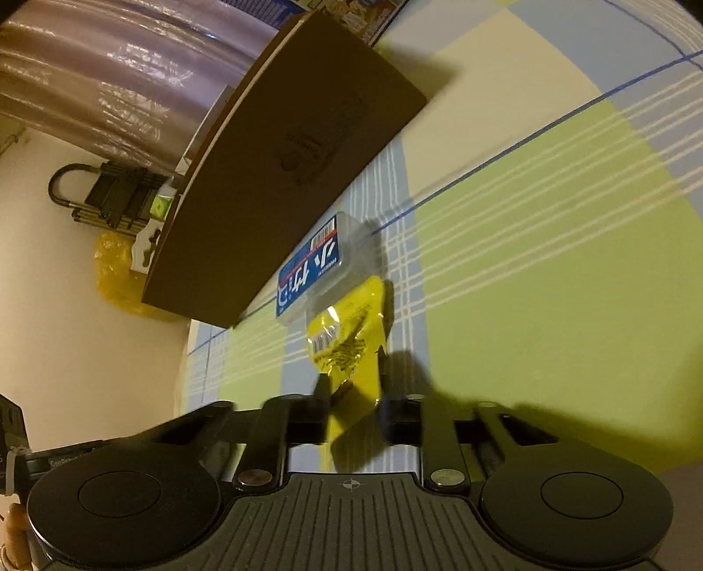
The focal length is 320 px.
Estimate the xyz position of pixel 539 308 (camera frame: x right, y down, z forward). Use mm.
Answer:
(81, 2, 125)

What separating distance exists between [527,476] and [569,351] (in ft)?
0.25

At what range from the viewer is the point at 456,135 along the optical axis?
19.4 centimetres

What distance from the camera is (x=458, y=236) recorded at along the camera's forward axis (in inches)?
6.77

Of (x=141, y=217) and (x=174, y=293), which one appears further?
(x=141, y=217)

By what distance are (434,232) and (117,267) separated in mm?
1642

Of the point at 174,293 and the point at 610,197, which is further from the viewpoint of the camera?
the point at 174,293

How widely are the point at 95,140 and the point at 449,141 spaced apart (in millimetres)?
2186

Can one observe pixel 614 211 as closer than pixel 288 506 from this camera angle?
No

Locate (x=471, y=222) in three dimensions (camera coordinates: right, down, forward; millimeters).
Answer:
(66, -44, 168)

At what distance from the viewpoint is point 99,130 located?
1.29 metres

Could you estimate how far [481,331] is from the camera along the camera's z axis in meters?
0.14

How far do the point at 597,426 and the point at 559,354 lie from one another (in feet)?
0.11

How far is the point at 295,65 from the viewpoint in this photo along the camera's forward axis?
184 mm

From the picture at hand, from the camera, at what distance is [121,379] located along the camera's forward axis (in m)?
1.35

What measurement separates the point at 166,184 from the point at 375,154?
1.47m

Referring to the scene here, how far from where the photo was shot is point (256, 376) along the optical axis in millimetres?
305

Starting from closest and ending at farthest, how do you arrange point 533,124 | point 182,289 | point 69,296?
point 533,124 → point 182,289 → point 69,296

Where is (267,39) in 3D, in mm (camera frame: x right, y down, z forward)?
(-362, -1140, 1042)

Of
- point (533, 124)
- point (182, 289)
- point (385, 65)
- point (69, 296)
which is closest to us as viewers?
point (533, 124)

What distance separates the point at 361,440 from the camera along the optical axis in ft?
0.52

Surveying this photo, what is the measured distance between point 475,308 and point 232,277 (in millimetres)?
257

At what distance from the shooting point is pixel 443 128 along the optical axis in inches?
8.08
